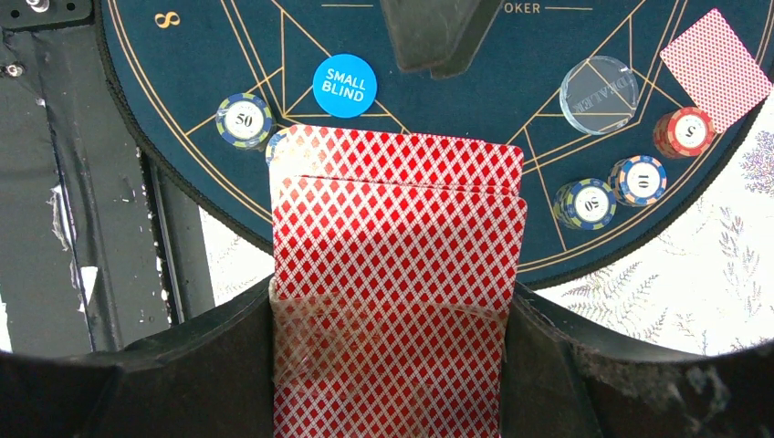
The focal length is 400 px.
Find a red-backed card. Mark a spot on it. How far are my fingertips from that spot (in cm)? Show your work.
Where the fingertips would meet: pixel (388, 272), depth ≈ 14.9 cm
Red-backed card: pixel (710, 63), depth ≈ 33.3 cm
Forward = object depth − fingertip depth = 33.3 − 14.9 = 18.4 cm
Right of the fingertips ≈ 27.4 cm
Down from the fingertips ≈ -15.5 cm
Distance = √(forward² + right² + down²) = √(18.4² + 27.4² + (-15.5)²) = 36.5 cm
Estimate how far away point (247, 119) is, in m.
0.290
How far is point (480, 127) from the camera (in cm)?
32.2
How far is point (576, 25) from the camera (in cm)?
32.5
